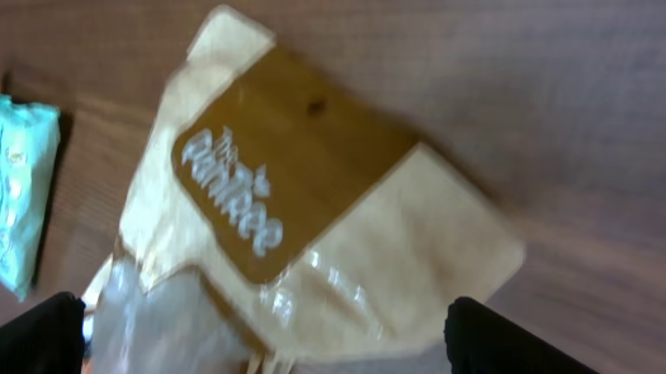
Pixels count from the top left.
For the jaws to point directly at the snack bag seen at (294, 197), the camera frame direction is up.
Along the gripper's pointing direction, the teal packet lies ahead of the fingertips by 5.3 in.
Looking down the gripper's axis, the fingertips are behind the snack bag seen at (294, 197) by 1.4 in.
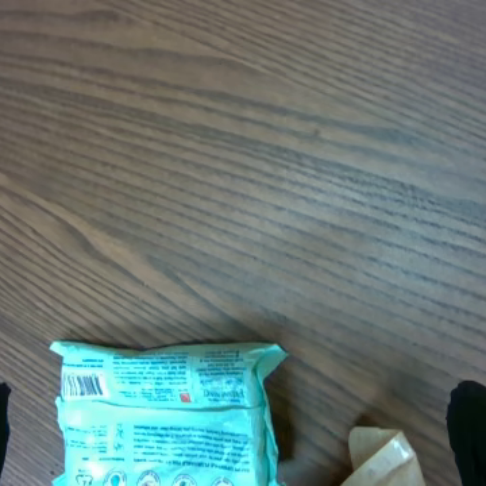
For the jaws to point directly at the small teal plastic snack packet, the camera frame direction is down.
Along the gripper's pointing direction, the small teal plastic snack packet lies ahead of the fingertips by 3.4 in.
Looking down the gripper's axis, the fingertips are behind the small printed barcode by 4.1 in.
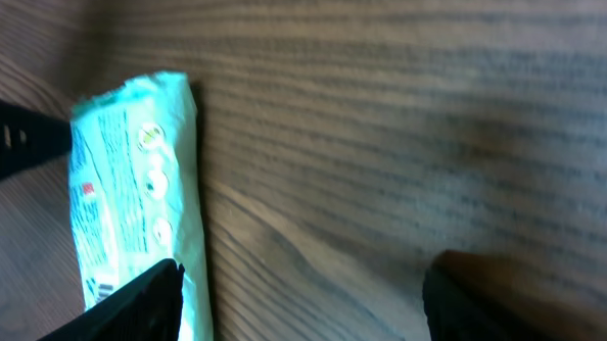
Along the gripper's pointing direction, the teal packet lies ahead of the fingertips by 1.9 in.
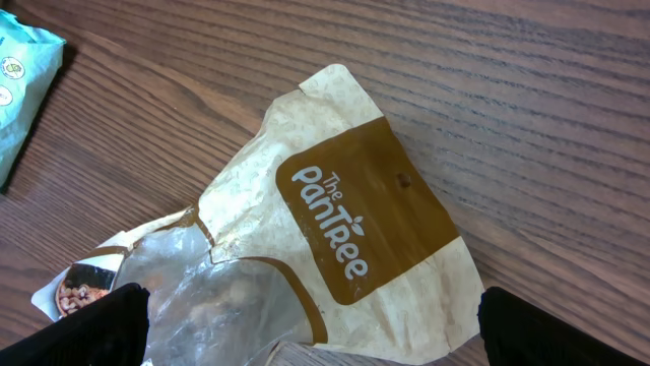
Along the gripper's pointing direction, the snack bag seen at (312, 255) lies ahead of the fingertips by 1.6 in.
